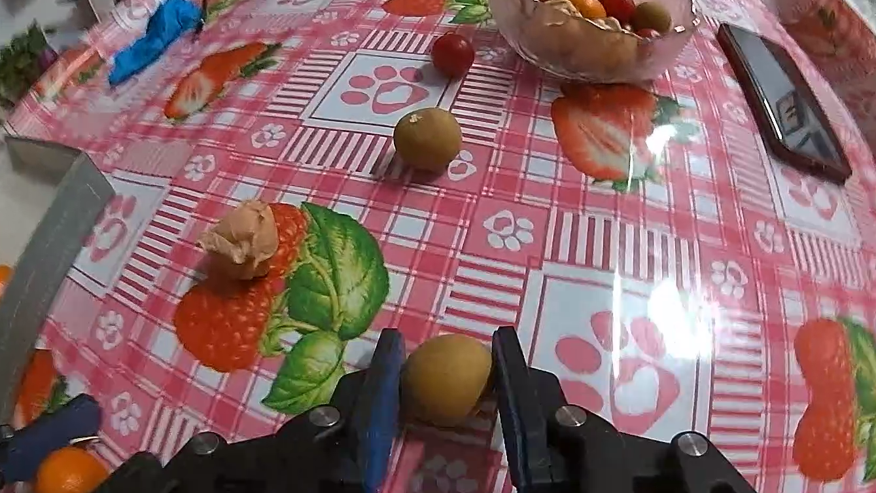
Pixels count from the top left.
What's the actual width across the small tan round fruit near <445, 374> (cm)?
2.2

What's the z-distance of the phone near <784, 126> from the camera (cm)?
17.4

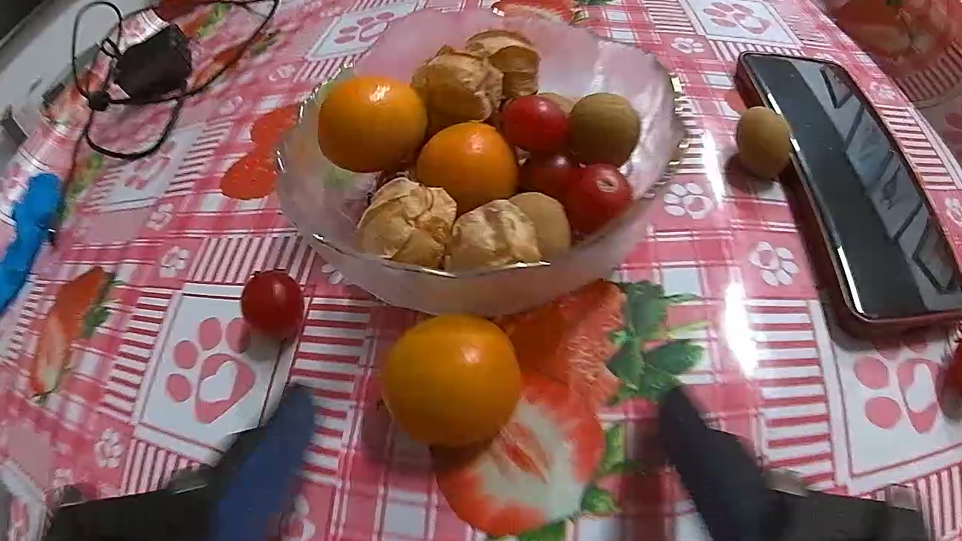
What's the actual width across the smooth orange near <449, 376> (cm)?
3.4

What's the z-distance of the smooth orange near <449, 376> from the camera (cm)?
10.1

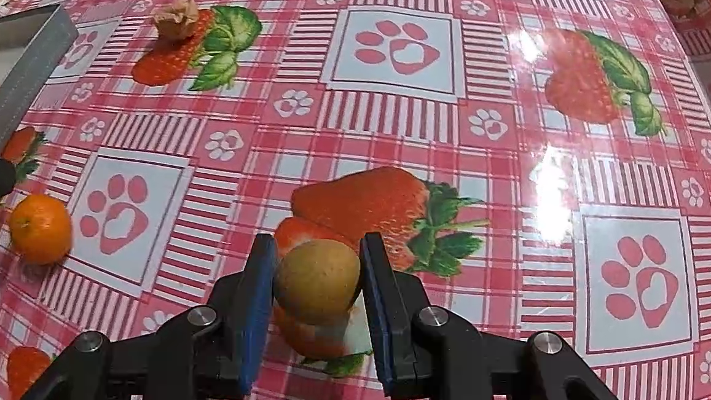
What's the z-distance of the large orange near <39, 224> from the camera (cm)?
14.2

